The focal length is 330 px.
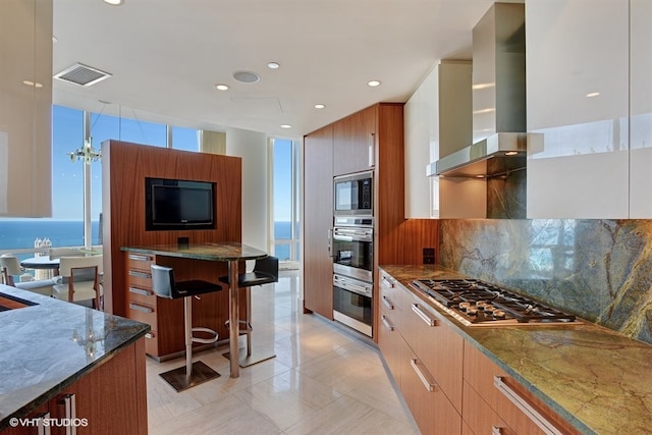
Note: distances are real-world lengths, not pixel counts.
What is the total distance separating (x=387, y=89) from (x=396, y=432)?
2620mm

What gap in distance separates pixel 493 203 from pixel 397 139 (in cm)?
123

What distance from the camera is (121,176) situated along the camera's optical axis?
329 cm

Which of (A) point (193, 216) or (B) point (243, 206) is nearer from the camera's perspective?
(A) point (193, 216)

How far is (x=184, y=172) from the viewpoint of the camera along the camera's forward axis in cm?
370

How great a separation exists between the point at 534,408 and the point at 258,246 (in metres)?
6.40

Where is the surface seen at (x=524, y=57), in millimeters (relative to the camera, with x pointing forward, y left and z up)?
(1803, -1084, 875)

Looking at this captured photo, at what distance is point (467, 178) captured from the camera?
7.84ft

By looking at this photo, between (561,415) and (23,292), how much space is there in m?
2.39

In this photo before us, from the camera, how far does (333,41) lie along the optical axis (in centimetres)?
212

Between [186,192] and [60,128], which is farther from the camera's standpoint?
[60,128]

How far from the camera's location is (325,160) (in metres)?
4.10

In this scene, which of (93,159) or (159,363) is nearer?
(159,363)

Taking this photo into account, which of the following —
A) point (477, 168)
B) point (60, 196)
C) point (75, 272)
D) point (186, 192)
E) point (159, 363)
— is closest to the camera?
point (477, 168)

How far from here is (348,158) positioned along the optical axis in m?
3.68

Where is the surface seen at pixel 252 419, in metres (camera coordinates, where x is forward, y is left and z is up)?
(2.23, 0.50, -1.37)

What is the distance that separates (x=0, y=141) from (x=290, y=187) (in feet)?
23.0

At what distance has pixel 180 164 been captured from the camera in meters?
3.67

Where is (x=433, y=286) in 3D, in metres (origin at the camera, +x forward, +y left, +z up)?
(2.12, -0.69, -0.45)

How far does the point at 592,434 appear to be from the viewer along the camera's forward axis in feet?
2.39

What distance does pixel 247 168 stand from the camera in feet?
22.3

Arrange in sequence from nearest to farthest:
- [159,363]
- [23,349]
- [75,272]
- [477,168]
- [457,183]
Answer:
1. [23,349]
2. [477,168]
3. [457,183]
4. [159,363]
5. [75,272]

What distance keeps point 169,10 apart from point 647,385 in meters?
2.53
